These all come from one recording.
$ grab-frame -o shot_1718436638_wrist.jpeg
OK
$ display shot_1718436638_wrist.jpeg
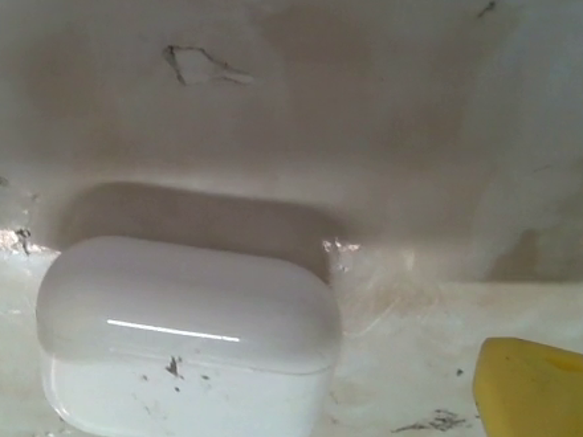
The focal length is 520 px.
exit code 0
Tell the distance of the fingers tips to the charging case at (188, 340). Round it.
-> 1cm
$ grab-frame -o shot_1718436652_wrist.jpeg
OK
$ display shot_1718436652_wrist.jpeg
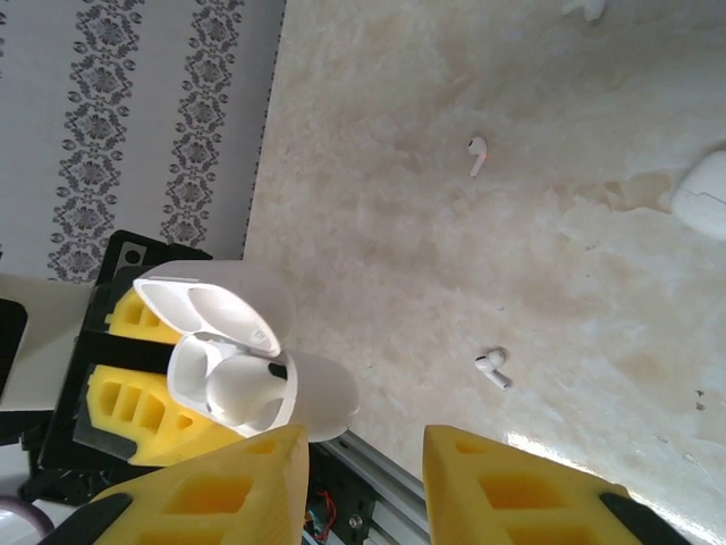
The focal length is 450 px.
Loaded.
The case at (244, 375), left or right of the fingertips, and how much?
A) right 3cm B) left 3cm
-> B) left 3cm
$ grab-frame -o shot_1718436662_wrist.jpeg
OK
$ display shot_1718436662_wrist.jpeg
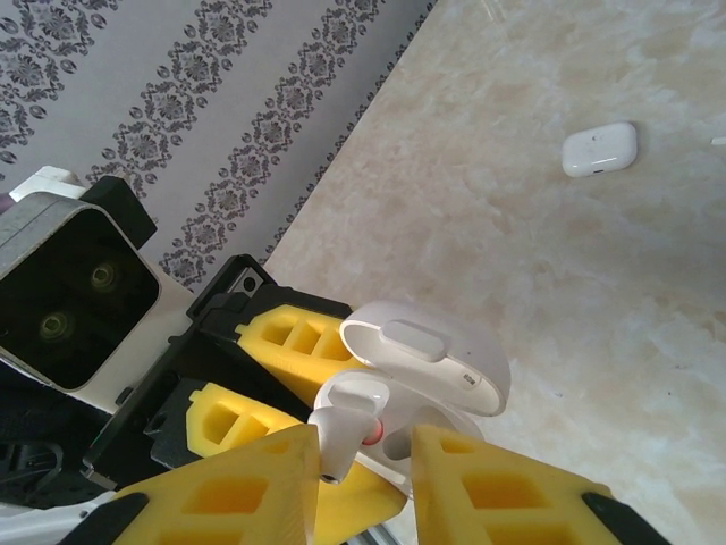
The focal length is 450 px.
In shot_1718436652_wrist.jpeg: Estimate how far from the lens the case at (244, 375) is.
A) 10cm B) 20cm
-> A) 10cm
